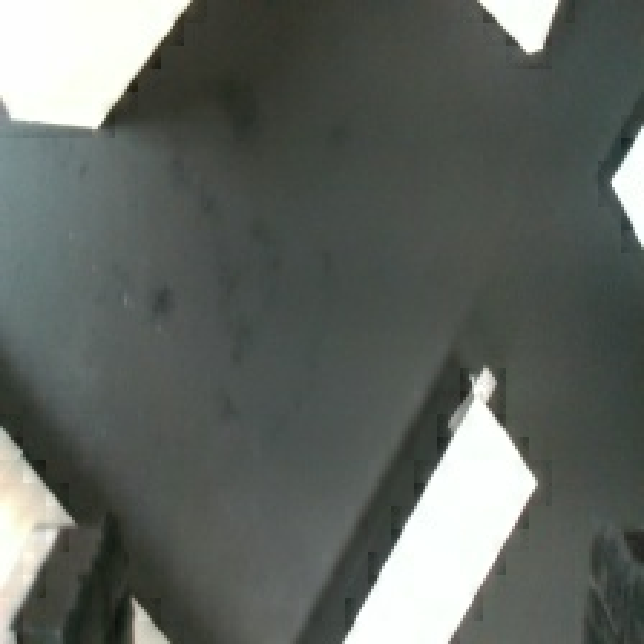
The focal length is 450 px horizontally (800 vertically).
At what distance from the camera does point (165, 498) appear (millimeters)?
215
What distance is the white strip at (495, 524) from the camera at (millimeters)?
194
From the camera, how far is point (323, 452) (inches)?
8.6
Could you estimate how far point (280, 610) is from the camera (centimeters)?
22.5
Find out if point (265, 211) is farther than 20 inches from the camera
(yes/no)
no
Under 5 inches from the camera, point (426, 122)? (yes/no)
no
